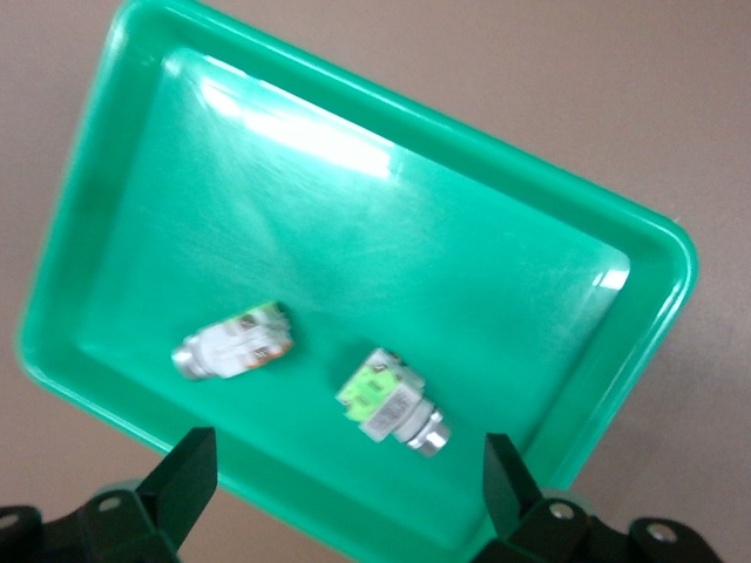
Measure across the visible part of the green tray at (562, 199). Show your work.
True span ≈ 33.4 cm
Opposite edges: (64, 182), (603, 432)
Apparent span = sqrt((603 - 64)^2 + (432 - 182)^2) = 594 px
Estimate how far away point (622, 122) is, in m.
0.239
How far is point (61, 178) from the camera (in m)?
0.290
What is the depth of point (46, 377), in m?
0.288
